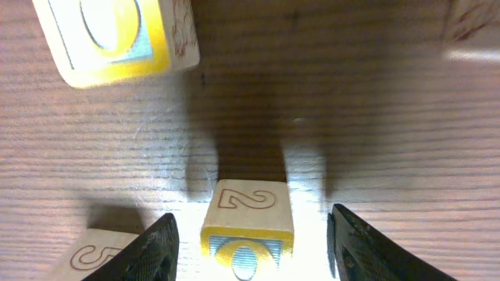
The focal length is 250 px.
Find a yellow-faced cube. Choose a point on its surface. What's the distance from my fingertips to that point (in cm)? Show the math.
Where the fingertips would meet: at (247, 232), depth ~ 9.5 cm
Yellow-faced cube: at (247, 229), depth ~ 7.8 cm
Forward = object depth - fingertip depth = 7.8 - 9.5 = -1.7 cm
Right of the fingertips ~ 0.0 cm
Down from the fingertips ~ -0.7 cm
Total distance = sqrt(forward**2 + right**2 + down**2) = sqrt((-1.7)**2 + 0.0**2 + (-0.7)**2) = 1.8 cm
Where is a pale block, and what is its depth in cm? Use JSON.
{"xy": [99, 244], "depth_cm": 11.0}
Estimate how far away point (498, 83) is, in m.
0.087
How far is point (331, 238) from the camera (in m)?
0.096
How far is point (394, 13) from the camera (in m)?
0.082
